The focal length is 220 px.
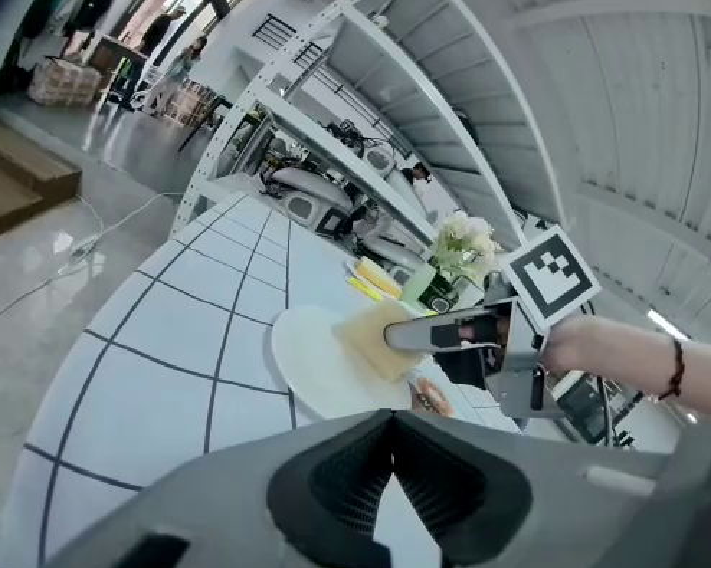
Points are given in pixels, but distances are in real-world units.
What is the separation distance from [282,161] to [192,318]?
16.364 ft

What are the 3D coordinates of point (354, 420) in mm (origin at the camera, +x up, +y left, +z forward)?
(-63, 2, 89)

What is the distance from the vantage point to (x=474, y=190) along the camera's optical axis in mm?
1173

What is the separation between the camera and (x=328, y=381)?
0.171 metres

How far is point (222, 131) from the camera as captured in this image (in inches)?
23.64

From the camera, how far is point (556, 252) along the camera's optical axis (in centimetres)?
12.3

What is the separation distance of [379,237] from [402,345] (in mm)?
1174

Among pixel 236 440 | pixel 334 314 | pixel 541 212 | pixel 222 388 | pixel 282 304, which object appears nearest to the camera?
pixel 236 440

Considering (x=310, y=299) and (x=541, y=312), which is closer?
(x=541, y=312)

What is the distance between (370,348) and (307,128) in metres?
0.766

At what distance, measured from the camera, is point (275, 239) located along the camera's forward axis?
14.73 inches

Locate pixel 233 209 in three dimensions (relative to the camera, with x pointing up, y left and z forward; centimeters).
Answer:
(13.3, 21.6, 36.4)

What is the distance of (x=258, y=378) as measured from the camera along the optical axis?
140mm

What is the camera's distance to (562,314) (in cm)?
11.3

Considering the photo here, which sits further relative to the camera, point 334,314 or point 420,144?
point 420,144

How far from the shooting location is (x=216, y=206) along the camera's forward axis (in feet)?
1.079

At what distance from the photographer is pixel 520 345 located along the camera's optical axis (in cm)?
12.5

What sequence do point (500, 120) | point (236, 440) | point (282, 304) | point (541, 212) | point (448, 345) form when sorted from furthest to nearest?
point (541, 212)
point (500, 120)
point (282, 304)
point (448, 345)
point (236, 440)

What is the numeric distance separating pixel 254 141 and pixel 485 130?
4.727ft

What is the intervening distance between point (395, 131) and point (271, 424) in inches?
62.21

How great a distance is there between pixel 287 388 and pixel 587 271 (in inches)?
9.62

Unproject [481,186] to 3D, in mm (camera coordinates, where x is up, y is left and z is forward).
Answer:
(564, -677, 1037)

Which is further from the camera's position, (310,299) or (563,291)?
(310,299)
